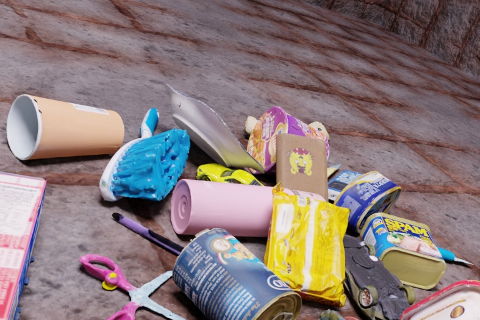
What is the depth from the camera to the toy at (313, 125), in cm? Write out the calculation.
Edges: (244, 125), (326, 128)
Physical size parallel to the image plane ≈ 14.5 cm
Size in the image = √((326 - 244)² + (128 - 125)²) = 82 px
Focal length ≈ 560 px
Distance = focal length · physical size / size in the image = 560 · 14.5 / 82 = 99.0 cm
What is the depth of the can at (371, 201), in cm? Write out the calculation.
Edges: (348, 225), (400, 187)
Physical size parallel to the image plane ≈ 9.9 cm
Size in the image = √((400 - 348)² + (225 - 187)²) = 64 px
Distance = focal length · physical size / size in the image = 560 · 9.9 / 64 = 86.6 cm
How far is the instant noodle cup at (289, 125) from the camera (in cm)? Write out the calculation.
Edges: (247, 140), (329, 140)
Physical size parallel to the image plane ≈ 13.0 cm
Size in the image = 329 - 247 = 82 px
Distance = focal length · physical size / size in the image = 560 · 13.0 / 82 = 88.8 cm
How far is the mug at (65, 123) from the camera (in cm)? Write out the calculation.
Edges: (6, 127), (124, 127)
Physical size parallel to the image plane ≈ 14.9 cm
Size in the image = 124 - 6 = 118 px
Distance = focal length · physical size / size in the image = 560 · 14.9 / 118 = 70.7 cm
